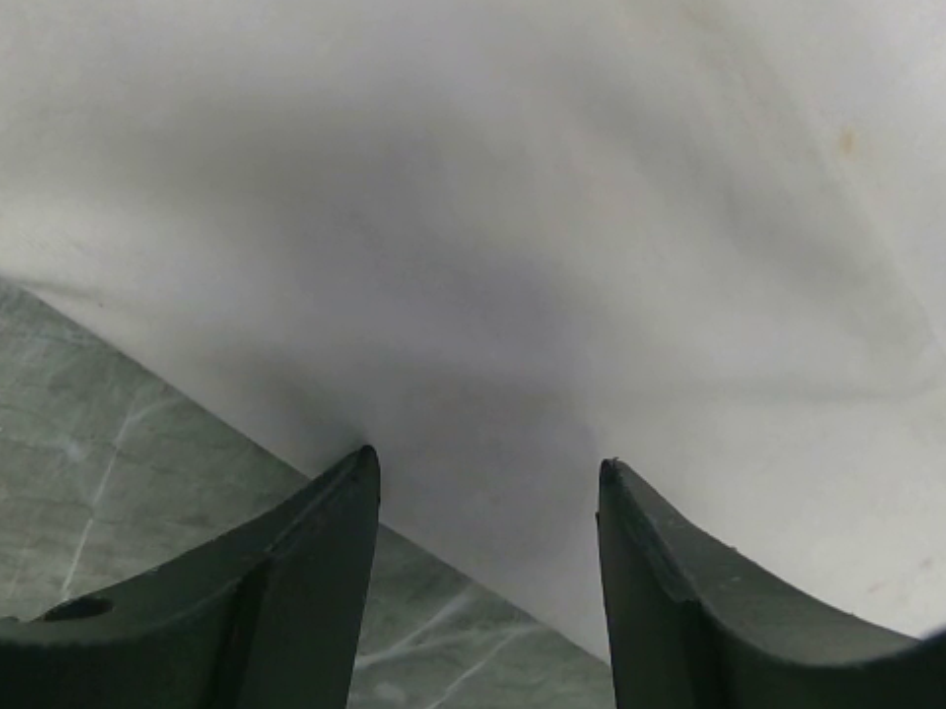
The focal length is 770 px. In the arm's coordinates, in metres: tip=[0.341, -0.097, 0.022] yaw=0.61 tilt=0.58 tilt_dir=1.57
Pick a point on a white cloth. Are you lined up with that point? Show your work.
White cloth: pixel (745, 201)
Going straight down, the gripper lands at: (468, 446)
Offset right in the picture ≈ 0.058 m
Offset up in the picture ≈ 0.048 m
Picture right, in the arm's axes = (cos(yaw), sin(yaw)) = (cos(0.61), sin(0.61)) = (0.820, 0.573)
Picture up, in the arm's axes = (-sin(yaw), cos(yaw)) = (-0.573, 0.820)
Move = offset right × picture right + offset up × picture up = 0.058 × (0.820, 0.573) + 0.048 × (-0.573, 0.820) = (0.020, 0.073) m
Goal = tip + move = (0.341, -0.097) + (0.020, 0.073) = (0.361, -0.024) m
Distance to move = √(0.020² + 0.073²) = 0.076 m
Lined up (within 0.02 m)? 0.076 ≥ 0.02, so no
